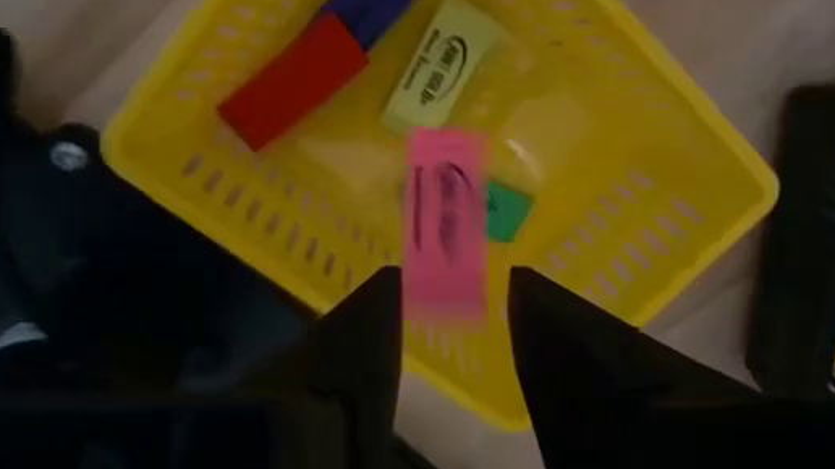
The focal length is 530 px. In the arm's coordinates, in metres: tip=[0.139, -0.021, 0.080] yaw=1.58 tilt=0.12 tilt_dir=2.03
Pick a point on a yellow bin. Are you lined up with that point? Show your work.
Yellow bin: pixel (654, 236)
Spot straight below the gripper: (441, 245)
Error right in the picture: about 0.078 m
Error up in the picture: about -0.013 m
Picture right, in the arm's axes = (cos(yaw), sin(yaw)) = (cos(1.58), sin(1.58)) = (-0.009, 1.000)
Picture up, in the arm's axes = (-sin(yaw), cos(yaw)) = (-1.000, -0.009)
Move = error right * picture right + error up * picture up = 0.078 * (-0.009, 1.000) + (-0.013) * (-1.000, -0.009) = (0.012, 0.078) m
Goal = tip + move = (0.139, -0.021) + (0.012, 0.078) = (0.151, 0.057) m
Distance to move = sqrt(0.012^2 + 0.078^2) = 0.079 m
Lined up (within 0.02 m)? 0.079 >= 0.02, so no
